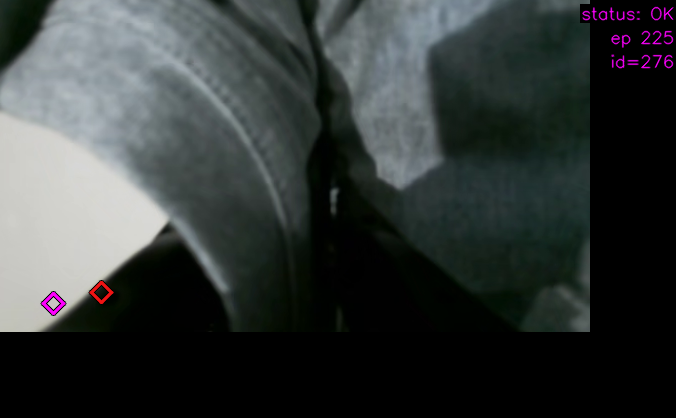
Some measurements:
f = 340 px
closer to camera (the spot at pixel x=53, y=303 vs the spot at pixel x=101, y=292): the spot at pixel x=101, y=292
